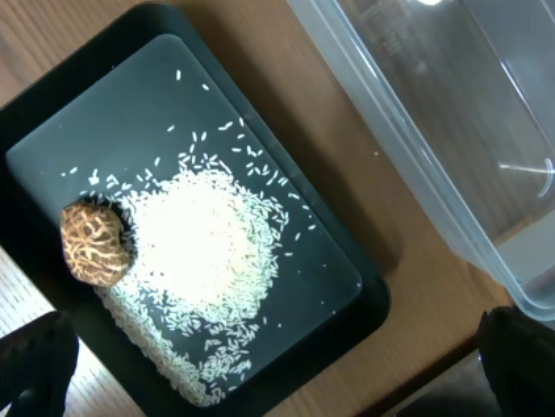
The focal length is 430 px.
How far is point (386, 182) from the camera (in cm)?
33.3
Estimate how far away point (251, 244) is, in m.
0.33
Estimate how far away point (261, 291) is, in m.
0.33
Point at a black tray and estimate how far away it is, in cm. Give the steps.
Location: (44, 136)
Endpoints: (46, 74), (290, 392)
Size in the image = sqrt((290 - 46)^2 + (392 - 74)^2) = 401 px
Real size: about 28.5 cm
Depth = focal length * real size / size in the image = 430 * 28.5 / 401 = 30.6 cm
